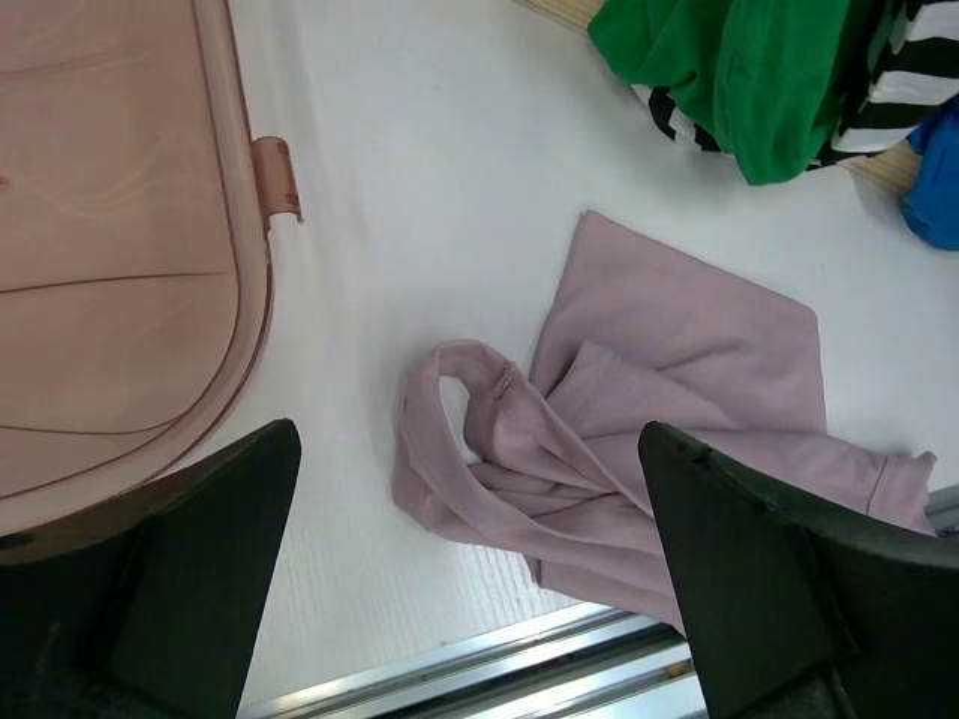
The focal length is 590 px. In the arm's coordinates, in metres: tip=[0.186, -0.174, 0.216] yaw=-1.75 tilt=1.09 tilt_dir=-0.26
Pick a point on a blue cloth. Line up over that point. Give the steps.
Blue cloth: at (931, 208)
Spot straight below the gripper: (426, 467)
Error right in the picture ≈ 0.341 m
Error up in the picture ≈ 0.181 m
Picture right, in the arm's axes = (cos(yaw), sin(yaw)) = (cos(-1.75), sin(-1.75)) = (-0.178, -0.984)
Picture up, in the arm's axes = (-sin(yaw), cos(yaw)) = (0.984, -0.178)
Move = error right × picture right + error up × picture up = 0.341 × (-0.178, -0.984) + 0.181 × (0.984, -0.178) = (0.117, -0.368) m
Target = tip + move = (0.186, -0.174) + (0.117, -0.368) = (0.303, -0.542) m
Length of the move = √(0.117² + (-0.368)²) = 0.386 m
Lined up before moving (within 0.02 m)? 0.386 ≥ 0.02, so no
